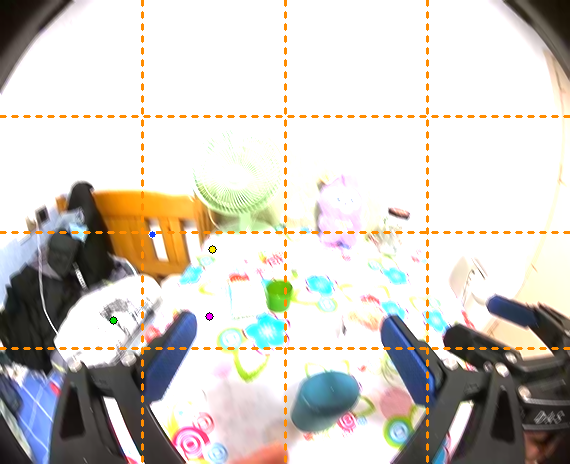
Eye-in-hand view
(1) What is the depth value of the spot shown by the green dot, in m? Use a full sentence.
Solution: The photo places the spot shown by the green dot at a depth of 0.385 m.
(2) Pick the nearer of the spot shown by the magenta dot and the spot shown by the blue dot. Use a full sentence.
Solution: Checking the spot shown by the magenta dot against the spot shown by the blue dot, the one with less depth is the spot shown by the magenta dot.
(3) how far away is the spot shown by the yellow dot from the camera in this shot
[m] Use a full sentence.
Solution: The spot shown by the yellow dot appears at a camera distance of 0.586 m.
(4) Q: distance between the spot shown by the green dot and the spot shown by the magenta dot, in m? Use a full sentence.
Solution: The distance from the spot shown by the green dot to the spot shown by the magenta dot is 0.286 m.
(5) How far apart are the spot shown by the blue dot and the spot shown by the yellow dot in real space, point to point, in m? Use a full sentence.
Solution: The spot shown by the blue dot and the spot shown by the yellow dot are 0.378 m apart.
